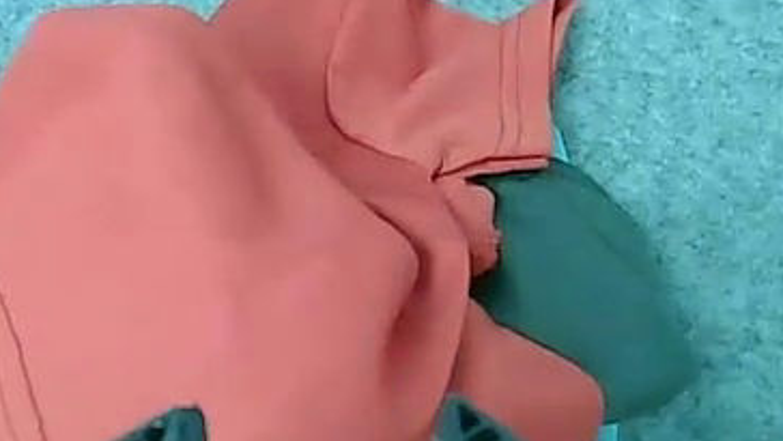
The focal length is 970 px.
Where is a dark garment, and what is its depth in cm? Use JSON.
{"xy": [575, 282], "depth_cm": 26.1}
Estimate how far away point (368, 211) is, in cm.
22.8
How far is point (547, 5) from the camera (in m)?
0.327
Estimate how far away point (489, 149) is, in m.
0.288
